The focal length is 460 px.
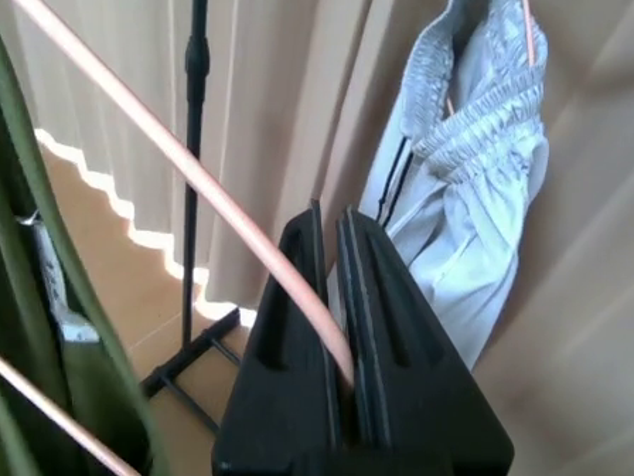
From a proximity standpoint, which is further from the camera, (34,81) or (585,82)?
(34,81)

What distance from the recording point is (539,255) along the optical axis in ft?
2.136

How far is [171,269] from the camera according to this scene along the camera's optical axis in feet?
4.010

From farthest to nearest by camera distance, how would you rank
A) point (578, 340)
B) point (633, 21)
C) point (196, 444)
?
point (196, 444)
point (578, 340)
point (633, 21)

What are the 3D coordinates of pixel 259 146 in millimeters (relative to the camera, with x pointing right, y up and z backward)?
(-91, 144, -732)

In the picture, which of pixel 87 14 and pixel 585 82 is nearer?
pixel 585 82

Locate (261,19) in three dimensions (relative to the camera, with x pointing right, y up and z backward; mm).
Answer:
(-71, 279, -591)

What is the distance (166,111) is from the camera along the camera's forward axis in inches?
33.81

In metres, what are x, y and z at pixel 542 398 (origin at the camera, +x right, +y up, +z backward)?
(0.383, -0.273, -0.794)

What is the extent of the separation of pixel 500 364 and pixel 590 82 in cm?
49.2

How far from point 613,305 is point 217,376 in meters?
0.791

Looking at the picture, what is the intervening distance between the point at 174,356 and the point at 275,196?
1.603ft

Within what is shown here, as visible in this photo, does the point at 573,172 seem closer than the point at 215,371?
Yes

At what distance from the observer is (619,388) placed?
0.692 metres

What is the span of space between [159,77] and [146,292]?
0.579m

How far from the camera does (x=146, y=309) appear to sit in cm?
112.4

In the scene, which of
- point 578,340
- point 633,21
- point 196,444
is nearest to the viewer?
point 633,21

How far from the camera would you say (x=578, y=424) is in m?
0.775

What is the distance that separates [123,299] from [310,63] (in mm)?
792

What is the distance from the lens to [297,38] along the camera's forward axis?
59.8cm

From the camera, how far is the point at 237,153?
0.776 m

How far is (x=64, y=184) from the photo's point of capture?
1.333 m

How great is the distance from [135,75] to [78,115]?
419 millimetres
